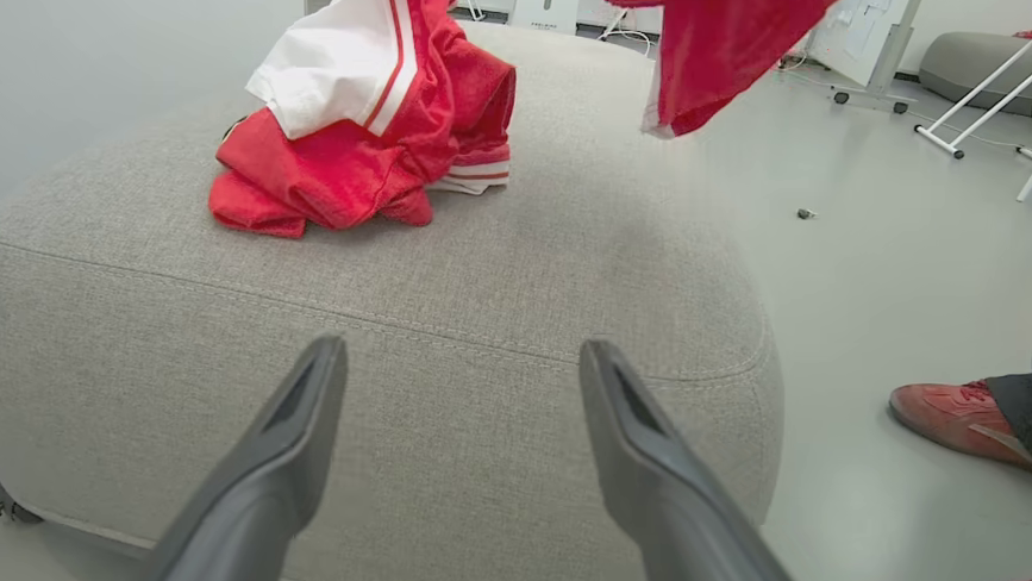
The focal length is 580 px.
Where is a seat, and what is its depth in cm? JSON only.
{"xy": [399, 392], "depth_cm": 30.9}
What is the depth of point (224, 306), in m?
0.324
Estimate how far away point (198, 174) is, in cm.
38.6
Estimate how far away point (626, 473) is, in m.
0.084
